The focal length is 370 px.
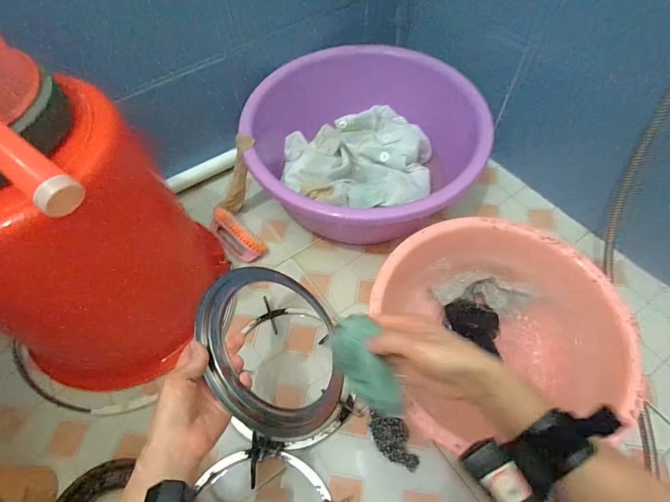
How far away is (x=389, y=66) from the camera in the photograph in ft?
2.64

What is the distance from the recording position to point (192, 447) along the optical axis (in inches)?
12.90

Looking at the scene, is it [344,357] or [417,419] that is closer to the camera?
[344,357]

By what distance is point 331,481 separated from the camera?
528 mm

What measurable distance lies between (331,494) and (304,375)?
17.1 centimetres

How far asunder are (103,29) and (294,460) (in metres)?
0.78

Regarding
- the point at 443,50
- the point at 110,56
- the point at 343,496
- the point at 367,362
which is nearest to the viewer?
the point at 367,362

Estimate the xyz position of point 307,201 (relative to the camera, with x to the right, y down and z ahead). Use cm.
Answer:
(-4.6, -8.3, 62.4)

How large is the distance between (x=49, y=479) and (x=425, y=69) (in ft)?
3.04

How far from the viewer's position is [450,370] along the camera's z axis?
0.31m

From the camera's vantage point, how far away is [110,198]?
1.849ft

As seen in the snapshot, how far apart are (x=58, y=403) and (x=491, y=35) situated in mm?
992

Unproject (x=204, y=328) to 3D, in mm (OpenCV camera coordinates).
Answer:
(-149, 89, 423)

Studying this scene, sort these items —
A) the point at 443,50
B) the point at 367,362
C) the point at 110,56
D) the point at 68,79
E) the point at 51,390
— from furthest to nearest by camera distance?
the point at 443,50 → the point at 110,56 → the point at 51,390 → the point at 68,79 → the point at 367,362

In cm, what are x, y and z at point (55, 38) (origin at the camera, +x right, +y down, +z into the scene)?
(-45.7, -34.7, 60.7)

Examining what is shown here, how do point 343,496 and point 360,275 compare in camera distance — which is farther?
point 360,275

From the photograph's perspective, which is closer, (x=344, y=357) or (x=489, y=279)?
(x=344, y=357)

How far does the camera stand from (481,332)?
57.0 cm

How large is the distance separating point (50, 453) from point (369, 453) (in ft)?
1.55

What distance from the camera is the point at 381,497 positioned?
52.3cm

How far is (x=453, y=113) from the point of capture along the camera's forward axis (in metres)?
0.76

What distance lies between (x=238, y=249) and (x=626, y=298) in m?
0.73

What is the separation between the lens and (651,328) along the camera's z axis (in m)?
0.64
